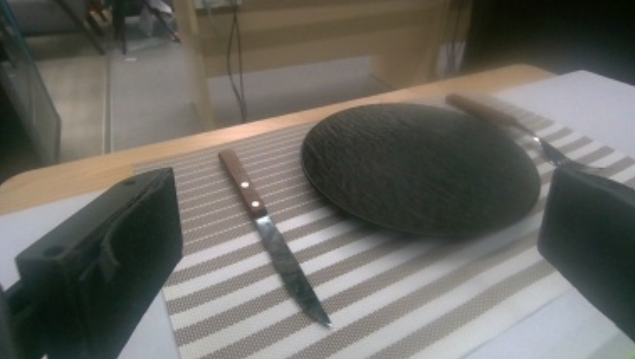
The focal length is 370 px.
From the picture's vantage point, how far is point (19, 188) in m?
0.356

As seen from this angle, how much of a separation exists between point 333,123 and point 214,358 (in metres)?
0.250

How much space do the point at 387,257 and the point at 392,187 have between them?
0.075 m

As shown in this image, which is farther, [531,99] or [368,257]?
[531,99]

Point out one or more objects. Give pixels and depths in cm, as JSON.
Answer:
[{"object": "dark round plate", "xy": [419, 166], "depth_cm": 34.3}, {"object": "wooden-handled fork", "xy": [519, 128], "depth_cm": 41.5}, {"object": "wooden-handled knife", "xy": [274, 234], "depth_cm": 27.7}]

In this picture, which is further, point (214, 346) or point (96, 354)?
point (214, 346)

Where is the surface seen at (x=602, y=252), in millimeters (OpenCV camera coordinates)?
(61, 16, 77)

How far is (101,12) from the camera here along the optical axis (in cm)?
310.3

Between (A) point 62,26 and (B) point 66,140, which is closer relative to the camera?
(B) point 66,140

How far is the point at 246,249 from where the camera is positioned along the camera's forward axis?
26.8 centimetres

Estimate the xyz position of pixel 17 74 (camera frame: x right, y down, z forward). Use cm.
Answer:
(-101.1, -35.4, 122.3)

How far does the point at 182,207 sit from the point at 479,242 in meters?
0.239

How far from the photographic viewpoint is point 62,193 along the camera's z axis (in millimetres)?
338

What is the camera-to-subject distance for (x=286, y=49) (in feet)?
5.132

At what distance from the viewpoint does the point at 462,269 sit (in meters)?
0.255

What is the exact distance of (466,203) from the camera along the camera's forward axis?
0.298 metres

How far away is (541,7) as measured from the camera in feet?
3.305

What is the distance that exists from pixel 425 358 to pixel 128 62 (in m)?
2.999
